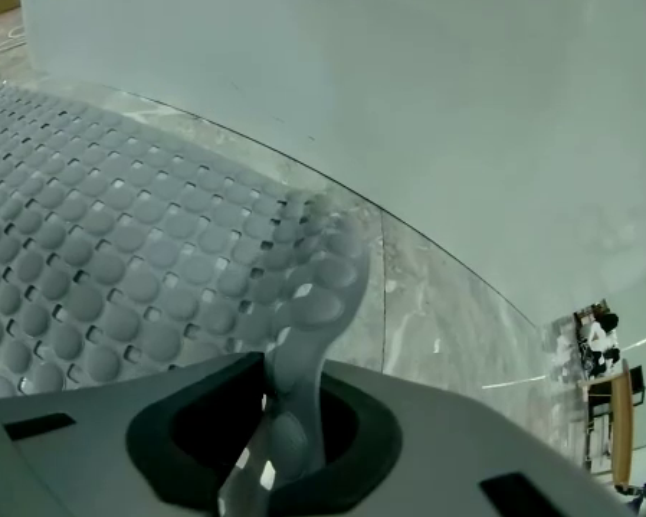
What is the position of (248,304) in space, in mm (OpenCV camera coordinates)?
(-53, 34, 148)

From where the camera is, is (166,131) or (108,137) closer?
(108,137)

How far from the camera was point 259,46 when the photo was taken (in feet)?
0.483

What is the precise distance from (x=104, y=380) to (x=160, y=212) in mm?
124

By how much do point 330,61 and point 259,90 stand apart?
8.0 cm

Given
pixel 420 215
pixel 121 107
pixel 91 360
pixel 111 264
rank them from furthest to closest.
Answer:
pixel 420 215, pixel 121 107, pixel 111 264, pixel 91 360

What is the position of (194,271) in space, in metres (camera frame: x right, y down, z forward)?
(-0.088, 0.011, 0.133)

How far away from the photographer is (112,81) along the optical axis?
0.129 metres

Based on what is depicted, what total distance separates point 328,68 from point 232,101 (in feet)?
0.365

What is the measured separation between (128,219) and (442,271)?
1.254ft

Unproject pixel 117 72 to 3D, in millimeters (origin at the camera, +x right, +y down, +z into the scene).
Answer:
(-230, -220, 123)

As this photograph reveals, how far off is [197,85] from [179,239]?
18.5cm

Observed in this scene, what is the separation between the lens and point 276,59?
15.9 centimetres

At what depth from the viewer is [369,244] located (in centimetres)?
25.4

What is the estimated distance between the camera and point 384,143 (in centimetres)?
22.7

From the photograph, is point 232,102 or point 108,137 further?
point 232,102

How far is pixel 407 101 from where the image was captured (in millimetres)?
188

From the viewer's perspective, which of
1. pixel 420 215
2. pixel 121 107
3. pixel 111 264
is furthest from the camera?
pixel 420 215

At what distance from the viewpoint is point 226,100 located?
0.186 metres

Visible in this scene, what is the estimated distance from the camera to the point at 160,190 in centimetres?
13.8

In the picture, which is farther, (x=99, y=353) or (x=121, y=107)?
(x=121, y=107)

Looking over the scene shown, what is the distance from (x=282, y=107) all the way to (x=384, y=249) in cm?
20.2

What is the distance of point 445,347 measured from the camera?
25.2 cm
